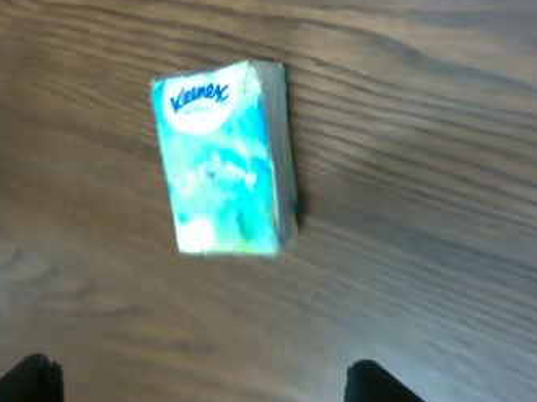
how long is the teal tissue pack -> 73 mm.
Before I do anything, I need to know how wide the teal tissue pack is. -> 52 mm.
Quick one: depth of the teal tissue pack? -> 200 mm.
